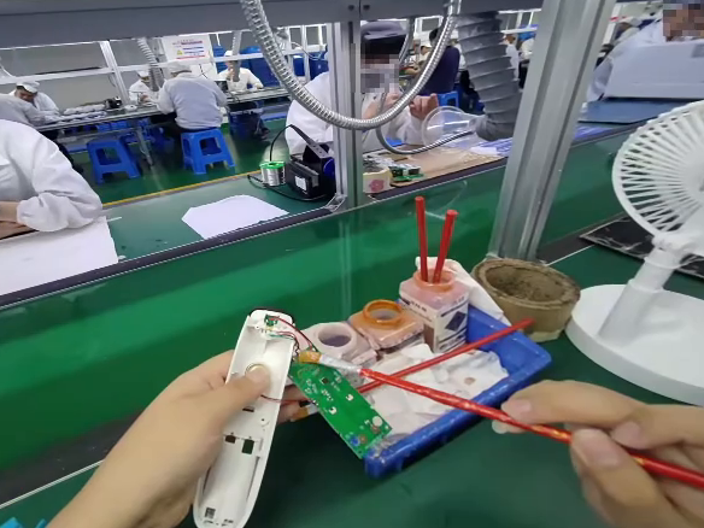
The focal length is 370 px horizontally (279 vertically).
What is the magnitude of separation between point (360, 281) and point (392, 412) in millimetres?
692

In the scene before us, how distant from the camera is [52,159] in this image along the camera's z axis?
2.190 feet

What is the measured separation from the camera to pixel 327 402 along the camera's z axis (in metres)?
0.270

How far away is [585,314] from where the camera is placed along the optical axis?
0.493 m

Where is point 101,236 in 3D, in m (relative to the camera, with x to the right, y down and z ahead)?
(-0.527, -0.068, 0.704)

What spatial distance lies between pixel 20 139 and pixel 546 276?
0.998 meters

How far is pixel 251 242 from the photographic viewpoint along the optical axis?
64.9 cm

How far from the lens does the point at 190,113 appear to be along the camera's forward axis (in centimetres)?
296.1

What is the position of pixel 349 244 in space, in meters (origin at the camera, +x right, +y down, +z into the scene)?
(-0.008, -0.064, 0.907)

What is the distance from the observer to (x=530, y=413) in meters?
0.222

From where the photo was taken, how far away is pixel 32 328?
0.477 m

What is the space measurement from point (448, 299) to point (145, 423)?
285 millimetres

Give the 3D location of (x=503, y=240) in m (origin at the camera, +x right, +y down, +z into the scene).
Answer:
(0.198, -0.047, 0.567)

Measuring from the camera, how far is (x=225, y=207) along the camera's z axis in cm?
80.8

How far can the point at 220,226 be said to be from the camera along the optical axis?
0.728 meters
